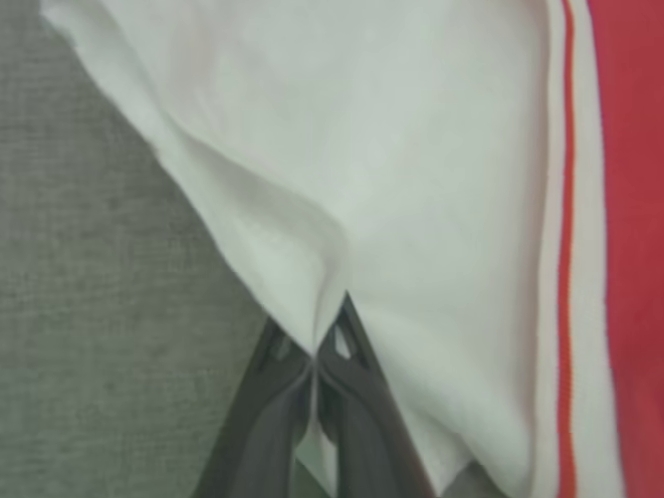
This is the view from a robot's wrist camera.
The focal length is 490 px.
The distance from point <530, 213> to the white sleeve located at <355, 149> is 0.044 m.
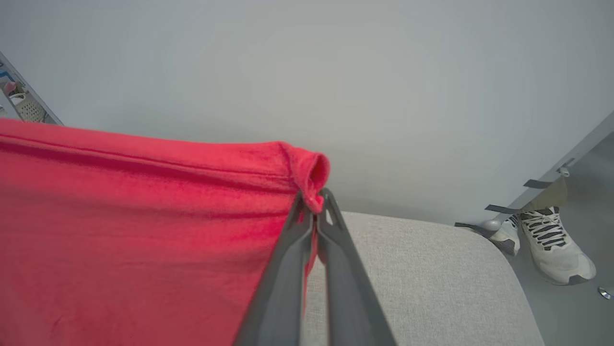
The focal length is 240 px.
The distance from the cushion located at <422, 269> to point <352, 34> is 0.343 m.
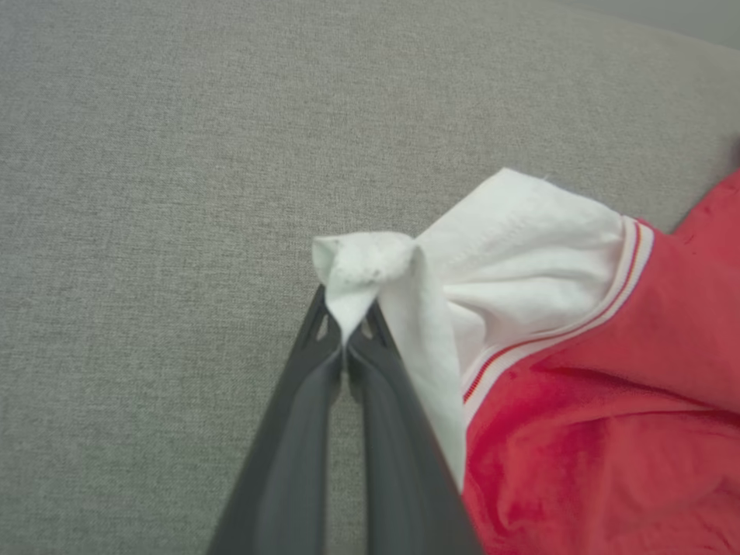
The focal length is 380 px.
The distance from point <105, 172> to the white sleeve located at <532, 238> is 0.187 m.
